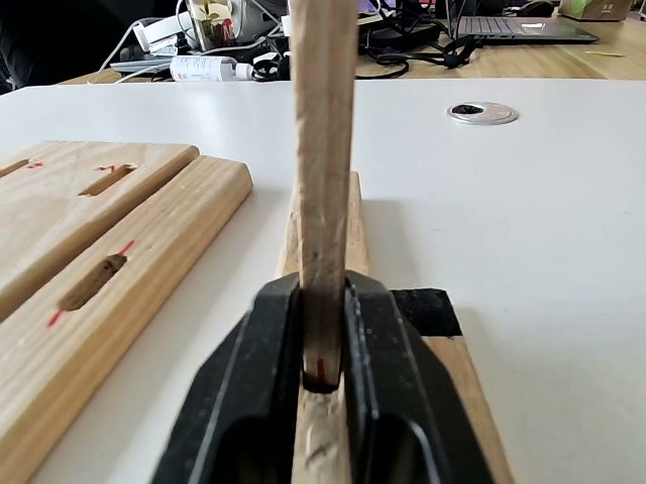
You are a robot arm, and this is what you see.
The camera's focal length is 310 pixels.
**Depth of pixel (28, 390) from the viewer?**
Roughly 10.2 cm.

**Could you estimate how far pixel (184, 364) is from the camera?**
Roughly 13.7 cm.

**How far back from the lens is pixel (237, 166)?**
Roughly 22.1 cm.

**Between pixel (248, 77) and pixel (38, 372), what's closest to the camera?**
Pixel (38, 372).

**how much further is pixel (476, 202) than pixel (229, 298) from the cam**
Roughly 4.7 cm.

